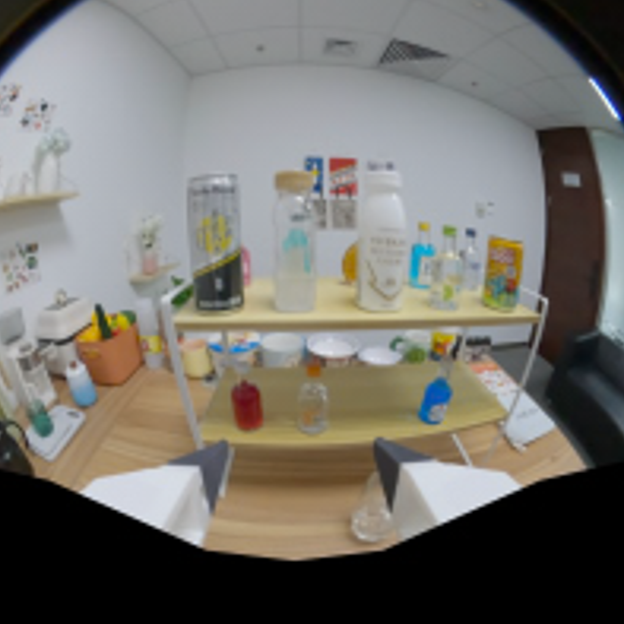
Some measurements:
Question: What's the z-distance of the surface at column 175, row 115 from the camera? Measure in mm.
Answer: Depth: 1441 mm.

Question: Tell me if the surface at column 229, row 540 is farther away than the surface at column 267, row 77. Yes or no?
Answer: No.

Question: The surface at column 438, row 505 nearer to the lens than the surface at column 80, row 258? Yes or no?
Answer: Yes.

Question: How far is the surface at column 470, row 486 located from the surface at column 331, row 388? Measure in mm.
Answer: Best guess: 388 mm.

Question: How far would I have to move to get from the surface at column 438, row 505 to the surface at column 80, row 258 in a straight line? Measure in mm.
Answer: Close to 1282 mm.

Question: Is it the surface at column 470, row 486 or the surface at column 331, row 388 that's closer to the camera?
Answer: The surface at column 470, row 486, by the look of it.

